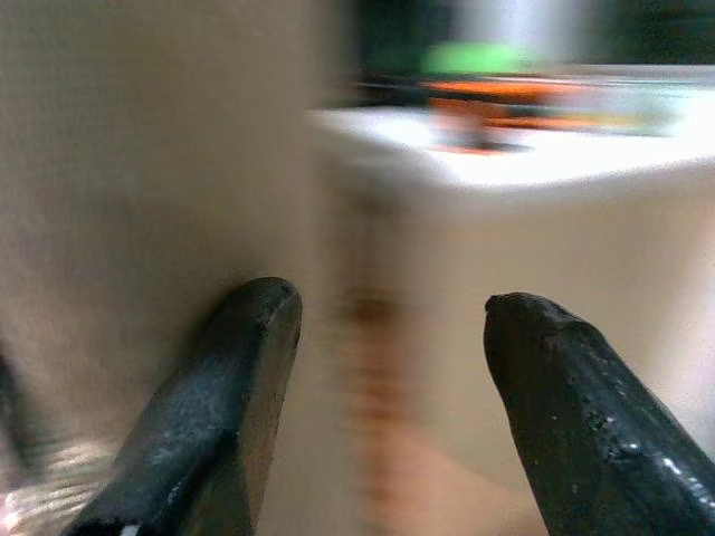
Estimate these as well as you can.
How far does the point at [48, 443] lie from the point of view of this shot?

About 7.8 cm

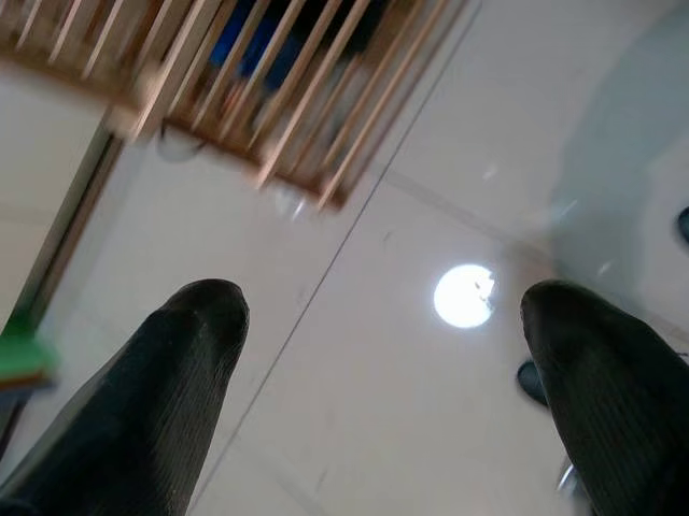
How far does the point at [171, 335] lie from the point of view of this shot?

About 7.0 cm

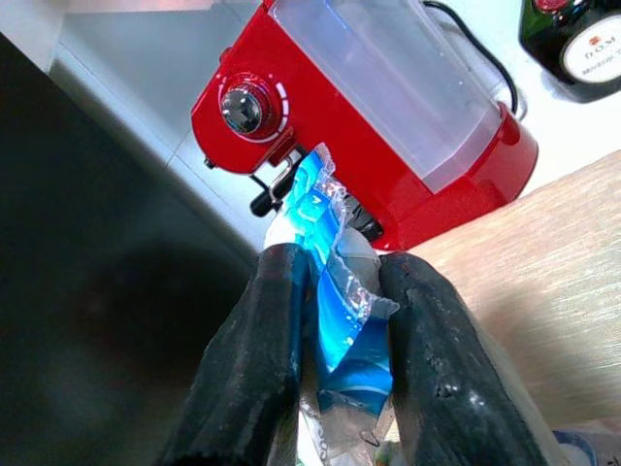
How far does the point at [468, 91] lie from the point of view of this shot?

About 34.7 cm

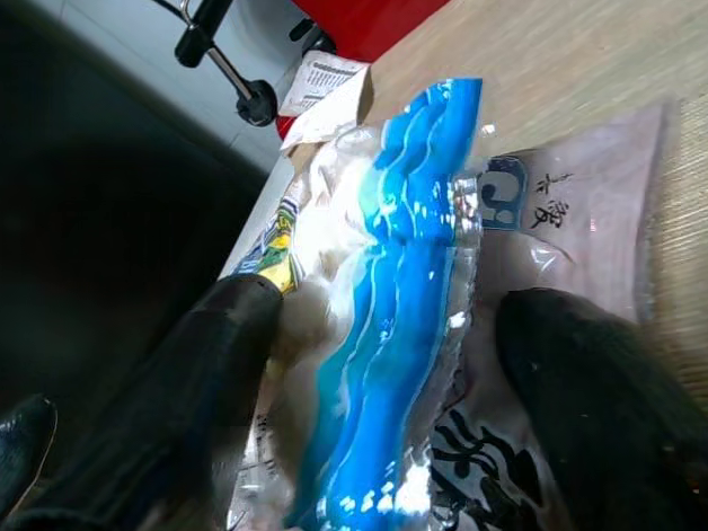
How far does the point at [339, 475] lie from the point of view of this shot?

About 6.8 cm

